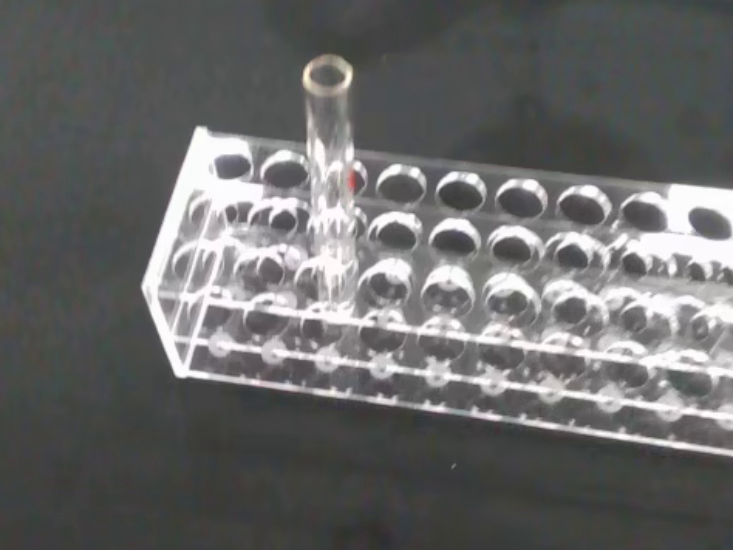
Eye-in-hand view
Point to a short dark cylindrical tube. I don't see a short dark cylindrical tube.
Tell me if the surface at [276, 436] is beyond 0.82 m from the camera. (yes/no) no
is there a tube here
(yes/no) yes
